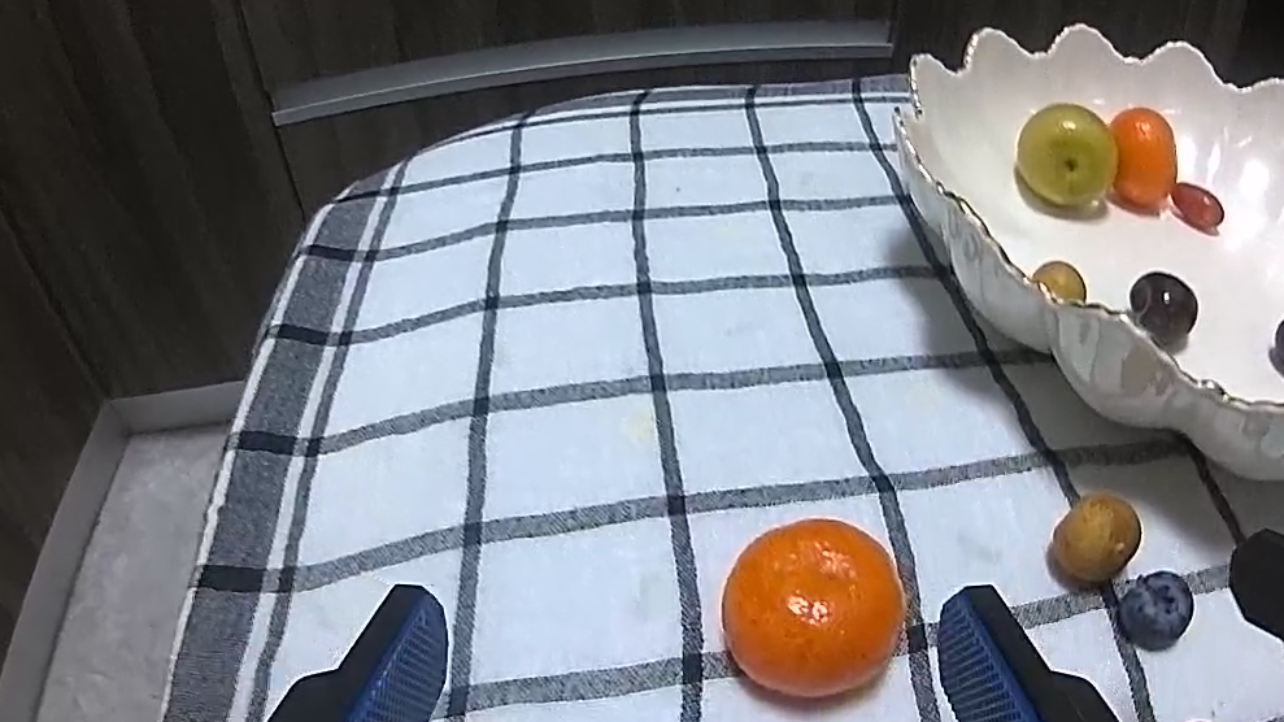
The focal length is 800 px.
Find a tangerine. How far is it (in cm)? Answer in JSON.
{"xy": [812, 608], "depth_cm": 17.3}
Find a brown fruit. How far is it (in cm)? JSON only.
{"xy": [1095, 540], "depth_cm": 19.5}
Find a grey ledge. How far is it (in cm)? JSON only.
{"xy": [48, 582], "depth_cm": 67.4}
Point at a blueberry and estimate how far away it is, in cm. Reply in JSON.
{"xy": [1156, 608], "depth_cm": 18.5}
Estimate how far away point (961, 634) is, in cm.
10.4
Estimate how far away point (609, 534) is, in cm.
22.5
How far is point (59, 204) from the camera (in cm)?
63.8
